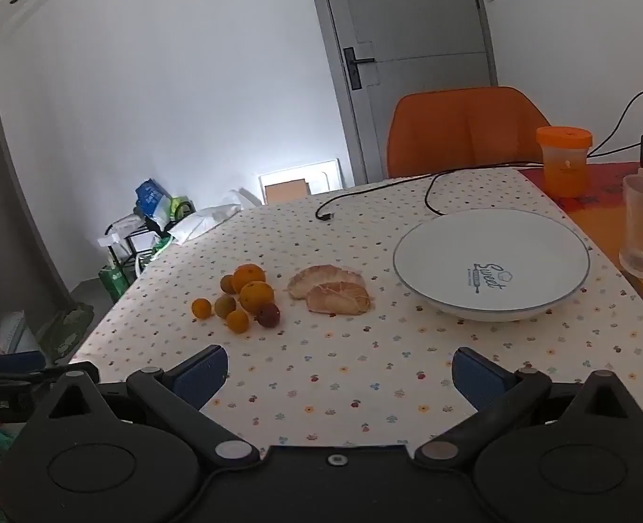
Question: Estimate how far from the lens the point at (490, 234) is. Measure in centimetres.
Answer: roughly 39.6 cm

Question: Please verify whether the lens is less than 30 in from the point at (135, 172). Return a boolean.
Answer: false

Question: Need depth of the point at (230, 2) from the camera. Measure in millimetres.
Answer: roughly 1503 mm

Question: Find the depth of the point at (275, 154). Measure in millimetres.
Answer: roughly 1931 mm

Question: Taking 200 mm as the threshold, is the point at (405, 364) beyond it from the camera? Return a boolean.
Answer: true

